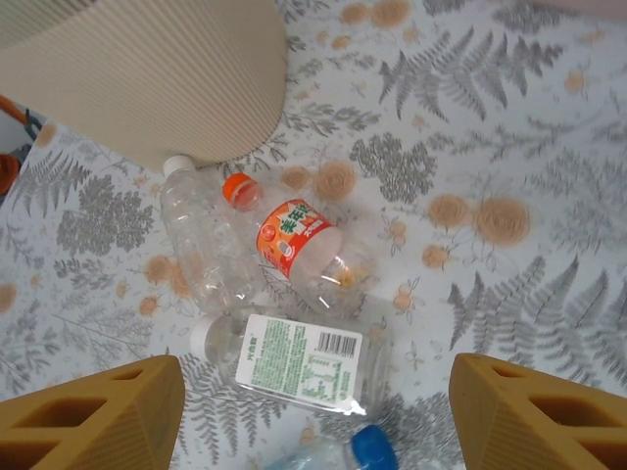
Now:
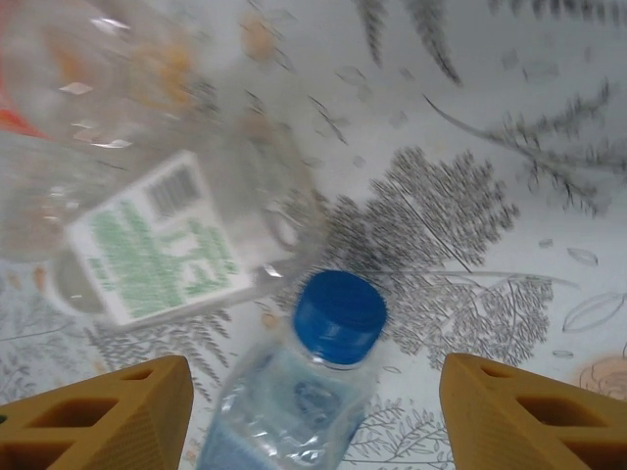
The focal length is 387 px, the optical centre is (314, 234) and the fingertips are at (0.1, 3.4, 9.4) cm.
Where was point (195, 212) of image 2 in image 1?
[343, 360]
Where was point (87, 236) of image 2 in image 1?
[262, 326]
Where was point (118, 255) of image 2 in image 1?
[272, 347]
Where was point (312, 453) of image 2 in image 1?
out of view
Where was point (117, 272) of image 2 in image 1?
[262, 354]
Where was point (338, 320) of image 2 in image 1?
[384, 455]
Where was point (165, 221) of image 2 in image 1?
[321, 352]
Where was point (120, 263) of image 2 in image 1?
[270, 351]
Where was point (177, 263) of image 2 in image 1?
[311, 375]
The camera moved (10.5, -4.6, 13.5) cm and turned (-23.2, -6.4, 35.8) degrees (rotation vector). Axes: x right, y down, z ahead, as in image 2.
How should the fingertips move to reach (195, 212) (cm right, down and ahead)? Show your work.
Match in image 1: (343, 360)
Lens distortion: small
With the camera's turn undone = (343, 360) rotated by (23.2, 6.4, -35.8) degrees = (403, 156)
Disparity in x = 403 - 195 = 208 px
Pixels from centre = 403 - 314 = 89 px
Depth = (focal length · move right - pixels from centre · move ahead) / disparity = (387 · 10.5 - 89 · 13.5) / 208 = (4063.5 - 1201.5) / 208 = 2862 / 208 = 13.8 cm
Right of the camera = (x - centre x) · depth / focal length = (195 - 314) · 13.8 / 387 = -4.2 cm
Down from the camera = (y - centre y) · depth / focal length = (212 - 234) · 13.8 / 387 = -0.8 cm
From the fingertips = (right, down, depth) - fingertips = (-4.2, -0.8, 13.8) - (0.1, 3.4, 9.4) = (-4.3, -4.2, 4.4) cm
Is that point where the fingertips would close? no
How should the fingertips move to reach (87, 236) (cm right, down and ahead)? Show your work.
Match in image 1: (262, 326)
Lens distortion: small
With the camera's turn undone = (262, 326) rotated by (23.2, 6.4, -35.8) degrees = (319, 176)
Disparity in x = 319 - 87 = 232 px
Pixels from centre = 319 - 314 = 5 px
Depth = (focal length · move right - pixels from centre · move ahead) / disparity = (387 · 10.5 - 5 · 13.5) / 232 = (4063.5 - 67.5) / 232 = 3996 / 232 = 17.2 cm
Right of the camera = (x - centre x) · depth / focal length = (87 - 314) · 17.2 / 387 = -10.1 cm
Down from the camera = (y - centre y) · depth / focal length = (236 - 234) · 17.2 / 387 = 0.1 cm
From the fingertips = (right, down, depth) - fingertips = (-10.1, 0.1, 17.2) - (0.1, 3.4, 9.4) = (-10.2, -3.3, 7.8) cm
Is that point where the fingertips would close? no
